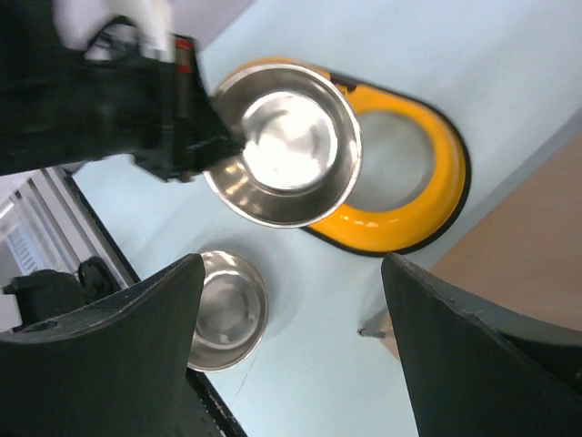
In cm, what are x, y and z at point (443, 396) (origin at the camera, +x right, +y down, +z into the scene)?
(3.7, 4.4, 8.8)

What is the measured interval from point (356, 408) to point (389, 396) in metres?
0.04

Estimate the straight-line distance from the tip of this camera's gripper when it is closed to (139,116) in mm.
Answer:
150

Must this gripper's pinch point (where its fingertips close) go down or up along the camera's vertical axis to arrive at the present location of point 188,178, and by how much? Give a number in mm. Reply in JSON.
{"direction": "up", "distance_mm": 49}

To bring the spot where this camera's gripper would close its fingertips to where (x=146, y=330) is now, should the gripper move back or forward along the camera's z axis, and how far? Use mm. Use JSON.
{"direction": "back", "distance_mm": 57}

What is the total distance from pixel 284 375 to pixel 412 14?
51.5 cm

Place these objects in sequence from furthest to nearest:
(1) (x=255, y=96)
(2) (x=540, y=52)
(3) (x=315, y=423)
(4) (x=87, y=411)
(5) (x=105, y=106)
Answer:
(2) (x=540, y=52)
(3) (x=315, y=423)
(1) (x=255, y=96)
(5) (x=105, y=106)
(4) (x=87, y=411)

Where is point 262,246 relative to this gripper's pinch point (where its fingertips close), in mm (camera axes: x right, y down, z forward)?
(-41, 16, 312)

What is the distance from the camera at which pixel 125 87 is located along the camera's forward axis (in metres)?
0.22

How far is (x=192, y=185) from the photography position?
0.51 metres

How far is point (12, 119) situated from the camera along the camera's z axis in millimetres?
174

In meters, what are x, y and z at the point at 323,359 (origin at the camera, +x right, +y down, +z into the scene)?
(0.032, 0.158, 0.406)

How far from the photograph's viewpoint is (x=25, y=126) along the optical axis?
17.9cm

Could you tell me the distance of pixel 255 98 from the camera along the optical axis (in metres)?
0.31

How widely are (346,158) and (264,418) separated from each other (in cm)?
30.6

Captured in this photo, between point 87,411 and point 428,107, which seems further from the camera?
point 428,107

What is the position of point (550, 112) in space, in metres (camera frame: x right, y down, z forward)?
(0.304, -0.129, 0.418)

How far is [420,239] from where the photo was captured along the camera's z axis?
40.8 centimetres

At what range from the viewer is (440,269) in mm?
354

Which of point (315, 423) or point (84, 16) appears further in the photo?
point (84, 16)

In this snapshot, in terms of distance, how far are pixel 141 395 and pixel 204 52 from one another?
0.60 metres

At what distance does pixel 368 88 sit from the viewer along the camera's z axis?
43.9cm

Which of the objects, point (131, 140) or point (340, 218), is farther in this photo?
point (340, 218)

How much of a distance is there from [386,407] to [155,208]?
0.40 m

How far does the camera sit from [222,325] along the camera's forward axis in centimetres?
44.3

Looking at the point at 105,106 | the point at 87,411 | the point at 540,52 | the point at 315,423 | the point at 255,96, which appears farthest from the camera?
the point at 540,52
